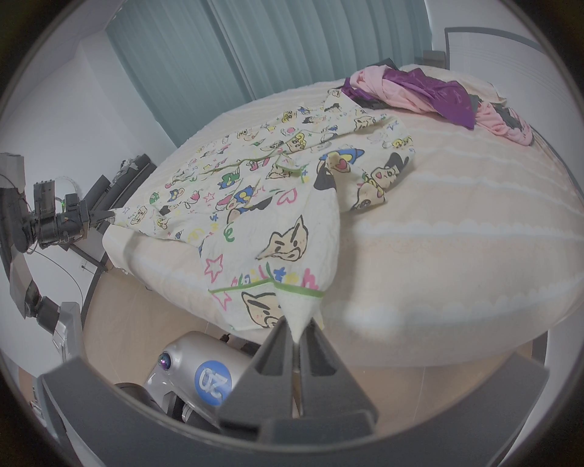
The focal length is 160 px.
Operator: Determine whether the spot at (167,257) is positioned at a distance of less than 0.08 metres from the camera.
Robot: no
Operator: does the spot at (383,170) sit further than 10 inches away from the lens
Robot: no
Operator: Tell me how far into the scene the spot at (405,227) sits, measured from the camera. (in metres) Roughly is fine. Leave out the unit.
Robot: 0.12
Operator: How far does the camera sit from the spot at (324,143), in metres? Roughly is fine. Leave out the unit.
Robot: 0.25
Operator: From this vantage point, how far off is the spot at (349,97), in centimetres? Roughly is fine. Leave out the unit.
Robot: 32
